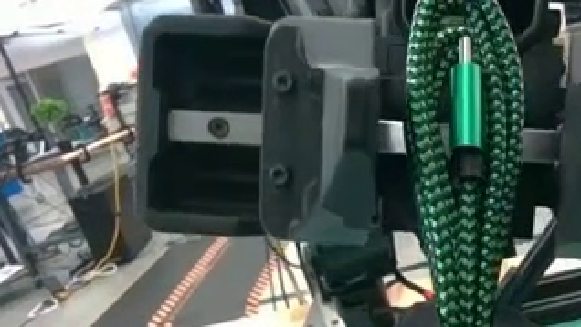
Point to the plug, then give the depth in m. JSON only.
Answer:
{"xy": [461, 75], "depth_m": 0.113}

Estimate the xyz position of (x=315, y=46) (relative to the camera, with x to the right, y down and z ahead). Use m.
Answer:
(0.007, -0.030, 0.158)

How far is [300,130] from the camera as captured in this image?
0.154m

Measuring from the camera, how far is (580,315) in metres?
0.571

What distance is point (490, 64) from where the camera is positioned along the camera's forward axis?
0.114 meters

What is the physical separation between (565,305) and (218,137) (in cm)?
53.2

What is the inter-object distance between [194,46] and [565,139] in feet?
0.338

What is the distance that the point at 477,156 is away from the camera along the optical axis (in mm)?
109

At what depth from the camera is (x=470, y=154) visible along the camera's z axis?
109mm

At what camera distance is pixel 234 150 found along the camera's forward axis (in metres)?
0.178

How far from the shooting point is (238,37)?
0.172m

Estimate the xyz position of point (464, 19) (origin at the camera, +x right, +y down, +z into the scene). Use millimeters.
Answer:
(35, -29, 118)

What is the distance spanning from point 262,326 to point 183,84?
67.0 cm

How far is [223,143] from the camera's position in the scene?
0.572ft
